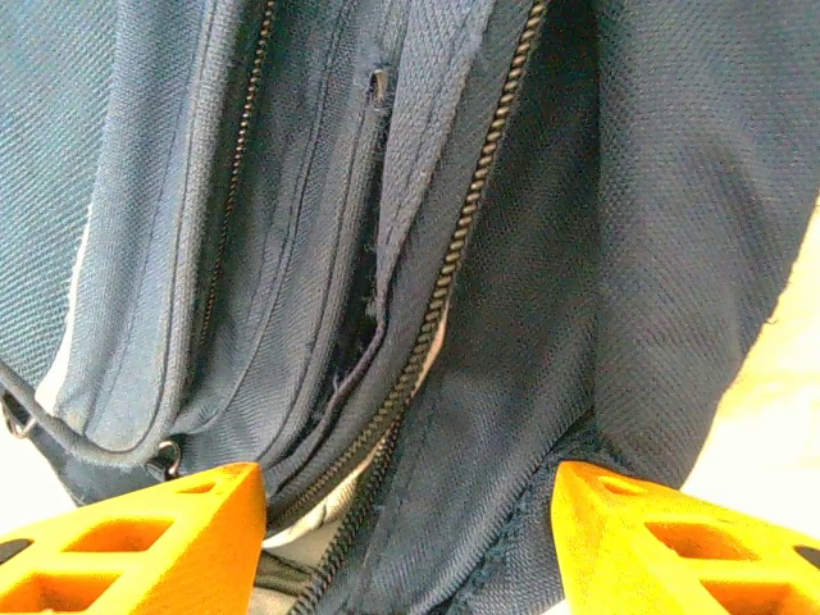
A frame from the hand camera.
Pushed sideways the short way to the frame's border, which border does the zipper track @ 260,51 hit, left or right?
Left
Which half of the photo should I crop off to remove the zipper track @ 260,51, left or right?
Left
